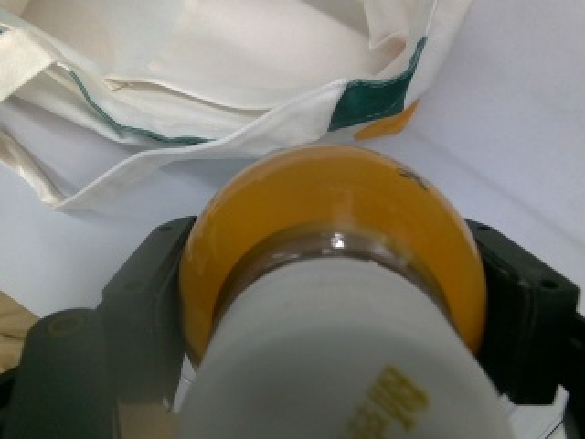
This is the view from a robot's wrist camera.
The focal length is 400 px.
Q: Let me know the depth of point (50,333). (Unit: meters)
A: 0.064 meters
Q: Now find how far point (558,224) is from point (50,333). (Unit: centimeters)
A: 32.4 centimeters
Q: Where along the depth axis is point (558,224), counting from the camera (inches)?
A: 11.4 inches
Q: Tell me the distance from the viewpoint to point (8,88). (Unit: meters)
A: 0.197 meters
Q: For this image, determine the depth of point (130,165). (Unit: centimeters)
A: 23.0 centimeters
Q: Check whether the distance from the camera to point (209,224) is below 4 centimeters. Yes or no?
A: no
